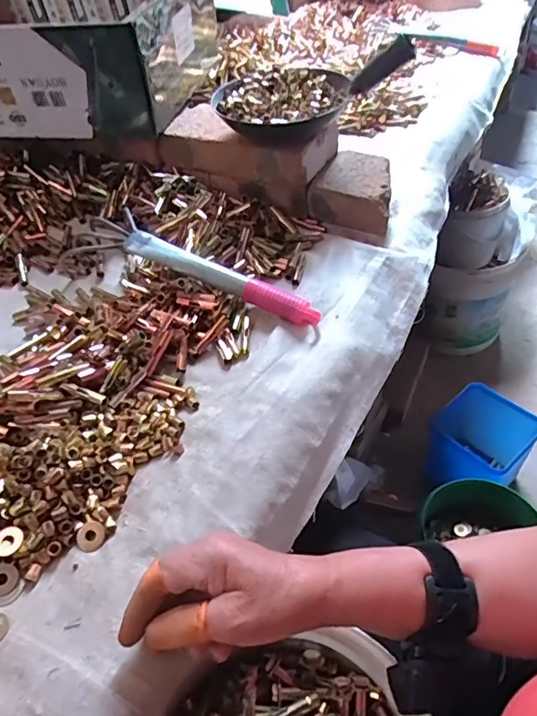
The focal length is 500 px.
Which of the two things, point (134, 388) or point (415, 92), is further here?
point (415, 92)

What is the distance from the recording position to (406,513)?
906 millimetres

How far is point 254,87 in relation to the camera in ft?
2.042

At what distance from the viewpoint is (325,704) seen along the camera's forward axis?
1.272 feet

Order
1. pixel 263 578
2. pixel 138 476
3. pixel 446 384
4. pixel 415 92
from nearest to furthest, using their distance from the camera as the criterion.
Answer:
pixel 263 578 < pixel 138 476 < pixel 415 92 < pixel 446 384

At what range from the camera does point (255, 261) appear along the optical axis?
58.1cm

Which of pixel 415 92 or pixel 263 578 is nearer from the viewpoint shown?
pixel 263 578

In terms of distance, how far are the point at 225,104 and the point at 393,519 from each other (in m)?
0.737

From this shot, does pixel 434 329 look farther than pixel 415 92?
Yes

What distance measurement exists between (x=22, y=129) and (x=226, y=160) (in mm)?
295

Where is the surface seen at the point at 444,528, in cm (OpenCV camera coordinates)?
(29.1, 28.2, 81.7)

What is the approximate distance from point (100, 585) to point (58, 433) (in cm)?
14.2

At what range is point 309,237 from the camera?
2.038 ft

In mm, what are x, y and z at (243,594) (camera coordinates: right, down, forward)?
(-15, 146, 306)

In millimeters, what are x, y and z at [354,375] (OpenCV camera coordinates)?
(90, 18, 513)

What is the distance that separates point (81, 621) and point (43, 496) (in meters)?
0.099

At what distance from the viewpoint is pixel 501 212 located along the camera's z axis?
0.981 meters

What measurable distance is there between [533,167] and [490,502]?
52.00 inches

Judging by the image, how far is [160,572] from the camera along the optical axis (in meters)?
0.316

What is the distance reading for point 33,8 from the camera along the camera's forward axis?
0.738 meters

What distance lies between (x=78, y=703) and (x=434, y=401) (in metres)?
0.896

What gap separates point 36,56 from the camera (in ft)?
2.021

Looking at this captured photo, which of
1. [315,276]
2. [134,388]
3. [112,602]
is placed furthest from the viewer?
[315,276]
